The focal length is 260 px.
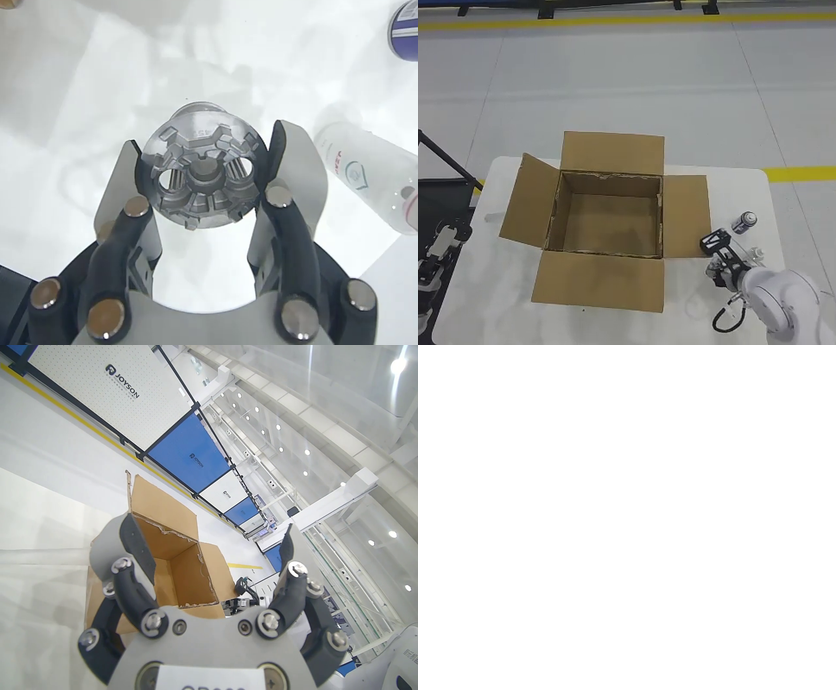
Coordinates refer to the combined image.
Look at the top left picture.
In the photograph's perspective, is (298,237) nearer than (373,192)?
Yes

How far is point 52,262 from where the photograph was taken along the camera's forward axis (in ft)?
0.856

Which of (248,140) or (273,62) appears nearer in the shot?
(248,140)

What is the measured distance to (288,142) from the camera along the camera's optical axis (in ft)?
0.325

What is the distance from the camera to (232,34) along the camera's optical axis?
0.551ft

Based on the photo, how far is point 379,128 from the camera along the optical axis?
0.653 feet

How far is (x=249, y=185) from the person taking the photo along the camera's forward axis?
4.15 inches

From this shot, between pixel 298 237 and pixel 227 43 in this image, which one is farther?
pixel 227 43

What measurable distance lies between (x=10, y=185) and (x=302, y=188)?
0.789 feet

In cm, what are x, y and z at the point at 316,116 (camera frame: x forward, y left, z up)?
(19.5, -8.2, 4.1)

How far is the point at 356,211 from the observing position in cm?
23.1

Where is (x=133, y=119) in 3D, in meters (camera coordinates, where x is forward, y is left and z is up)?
(0.197, 0.059, 0.039)

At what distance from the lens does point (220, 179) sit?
109mm

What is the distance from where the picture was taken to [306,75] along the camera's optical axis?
0.592 feet

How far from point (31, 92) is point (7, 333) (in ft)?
2.129

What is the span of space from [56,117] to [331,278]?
0.206 metres

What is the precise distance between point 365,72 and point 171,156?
164mm

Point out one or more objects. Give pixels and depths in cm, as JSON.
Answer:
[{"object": "white spray bottle", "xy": [390, 190], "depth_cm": 13.0}]
